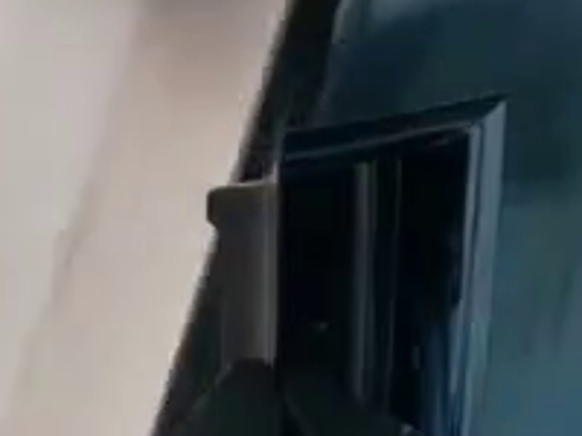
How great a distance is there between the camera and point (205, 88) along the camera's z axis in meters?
0.25

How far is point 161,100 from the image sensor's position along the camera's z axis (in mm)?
242

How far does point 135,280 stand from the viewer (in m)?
0.24

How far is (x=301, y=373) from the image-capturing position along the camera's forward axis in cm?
10.2

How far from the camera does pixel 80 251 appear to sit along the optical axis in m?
0.23

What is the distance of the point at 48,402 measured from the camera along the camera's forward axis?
225 mm

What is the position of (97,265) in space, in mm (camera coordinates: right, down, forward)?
(-49, 12, 233)

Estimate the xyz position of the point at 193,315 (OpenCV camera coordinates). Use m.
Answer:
(-0.027, 0.027, 0.259)

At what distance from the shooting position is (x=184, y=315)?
256 mm

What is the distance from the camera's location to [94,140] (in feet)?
0.75

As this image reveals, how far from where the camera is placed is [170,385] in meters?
0.26

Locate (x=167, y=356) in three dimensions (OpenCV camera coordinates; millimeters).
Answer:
(-34, 38, 253)
